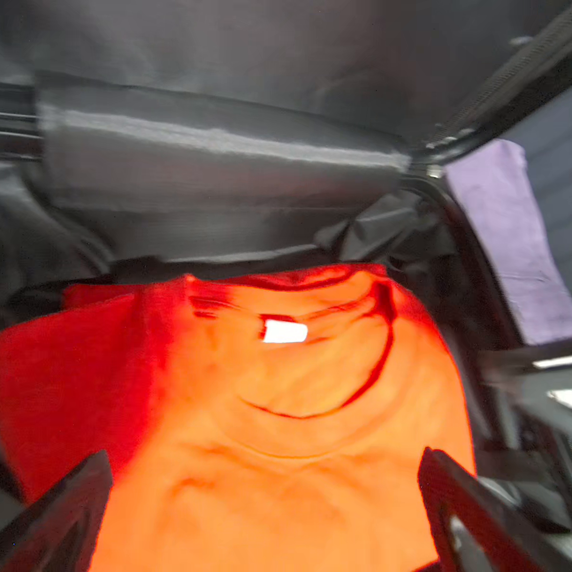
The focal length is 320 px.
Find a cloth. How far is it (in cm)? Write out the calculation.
Position in the image: (265, 444)
Endpoints: (3, 443), (466, 411)
Size in the image = sqrt((466 - 3)**2 + (443 - 411)**2) = 464 px
Physical size ~ 26.9 cm
Depth = focal length * physical size / size in the image = 320 * 26.9 / 464 = 18.6 cm
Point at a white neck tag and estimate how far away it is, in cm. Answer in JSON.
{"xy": [280, 332], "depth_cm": 21.0}
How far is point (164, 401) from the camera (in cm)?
16.1
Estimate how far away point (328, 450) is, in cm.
19.9
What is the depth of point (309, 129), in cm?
19.8
